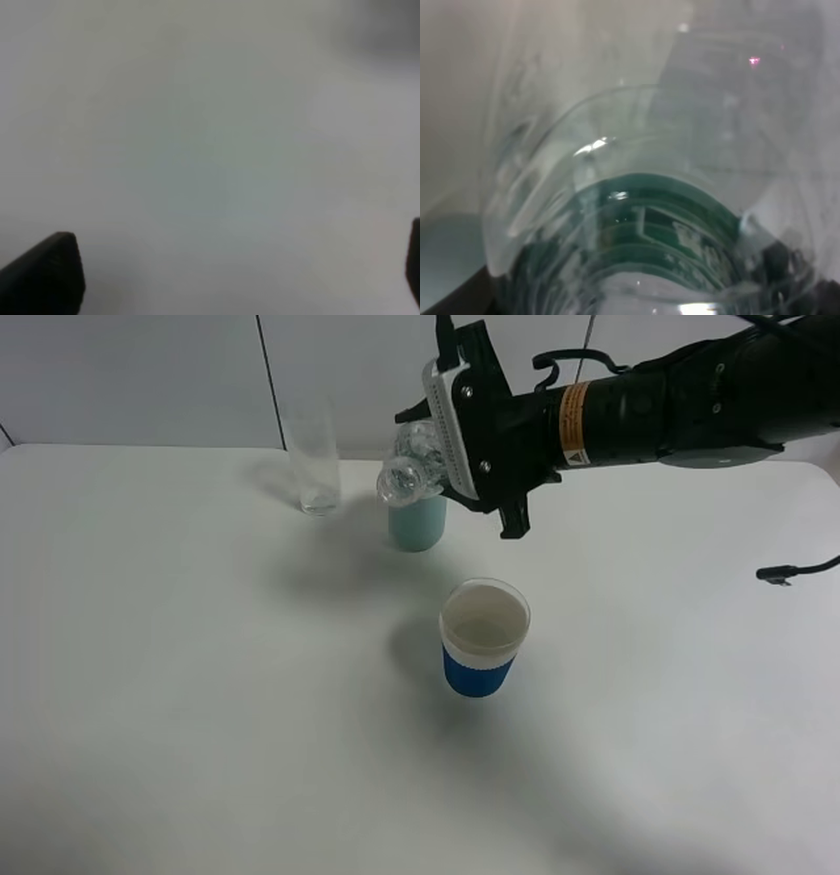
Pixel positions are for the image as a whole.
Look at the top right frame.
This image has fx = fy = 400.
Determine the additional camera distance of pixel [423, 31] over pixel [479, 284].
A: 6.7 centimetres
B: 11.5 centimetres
B: 11.5 centimetres
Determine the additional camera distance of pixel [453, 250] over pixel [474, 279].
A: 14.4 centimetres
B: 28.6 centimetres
A: 14.4 centimetres
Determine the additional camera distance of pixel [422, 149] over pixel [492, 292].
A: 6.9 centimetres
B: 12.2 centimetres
B: 12.2 centimetres
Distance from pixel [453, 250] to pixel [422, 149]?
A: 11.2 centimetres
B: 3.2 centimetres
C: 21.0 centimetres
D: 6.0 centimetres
D: 6.0 centimetres
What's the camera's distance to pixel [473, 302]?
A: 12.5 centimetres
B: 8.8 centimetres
B: 8.8 centimetres
